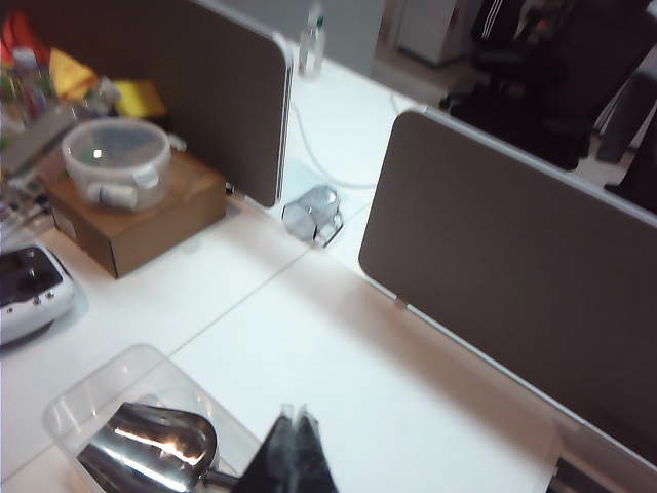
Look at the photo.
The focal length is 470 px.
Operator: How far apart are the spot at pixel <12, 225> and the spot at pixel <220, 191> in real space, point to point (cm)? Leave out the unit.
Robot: 34.4
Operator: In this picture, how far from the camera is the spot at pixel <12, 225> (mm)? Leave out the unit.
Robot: 786
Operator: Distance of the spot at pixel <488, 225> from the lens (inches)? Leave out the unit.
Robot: 23.9
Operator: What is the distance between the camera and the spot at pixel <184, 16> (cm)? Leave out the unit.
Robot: 74.6
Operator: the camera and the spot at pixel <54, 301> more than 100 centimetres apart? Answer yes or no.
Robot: No
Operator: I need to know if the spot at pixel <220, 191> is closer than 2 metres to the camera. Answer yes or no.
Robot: Yes
